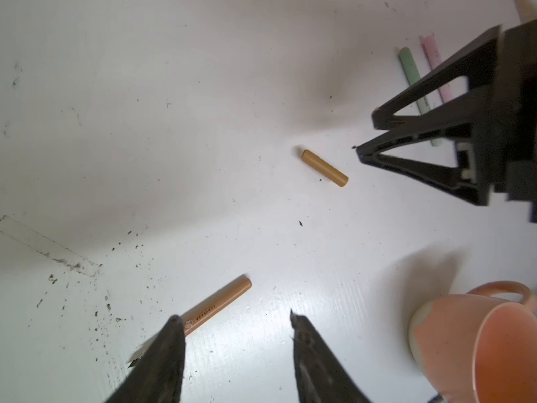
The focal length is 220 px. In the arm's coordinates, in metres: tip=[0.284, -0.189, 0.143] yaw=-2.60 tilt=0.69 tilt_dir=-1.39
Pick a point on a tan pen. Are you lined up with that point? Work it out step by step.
Tan pen: pixel (217, 305)
Spot straight below the gripper: (199, 281)
Gap right in the picture ≈ 0.019 m
Gap up in the picture ≈ -0.021 m
Picture right, in the arm's axes = (cos(yaw), sin(yaw)) = (cos(-2.60), sin(-2.60)) = (-0.857, -0.516)
Picture up, in the arm's axes = (-sin(yaw), cos(yaw)) = (0.516, -0.857)
Move = gap right × picture right + gap up × picture up = 0.019 × (-0.857, -0.516) + (-0.021) × (0.516, -0.857) = (-0.027, 0.008) m
Target = tip + move = (0.284, -0.189) + (-0.027, 0.008) = (0.257, -0.181) m
Length of the move = √((-0.027)² + 0.008²) = 0.028 m
Lined up (within 0.02 m)? 0.028 ≥ 0.02, so no
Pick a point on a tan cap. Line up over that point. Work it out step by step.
Tan cap: pixel (324, 168)
Spot straight below the gripper: (199, 281)
Gap right in the picture ≈ 0.138 m
Gap up in the picture ≈ 0.113 m
Picture right, in the arm's axes = (cos(yaw), sin(yaw)) = (cos(-2.60), sin(-2.60)) = (-0.857, -0.516)
Picture up, in the arm's axes = (-sin(yaw), cos(yaw)) = (0.516, -0.857)
Move = gap right × picture right + gap up × picture up = 0.138 × (-0.857, -0.516) + 0.113 × (0.516, -0.857) = (-0.060, -0.168) m
Target = tip + move = (0.284, -0.189) + (-0.060, -0.168) = (0.224, -0.357) m
Length of the move = √((-0.060)² + (-0.168)²) = 0.178 m
Lined up already (within 0.02 m)? 0.178 ≥ 0.02, so no
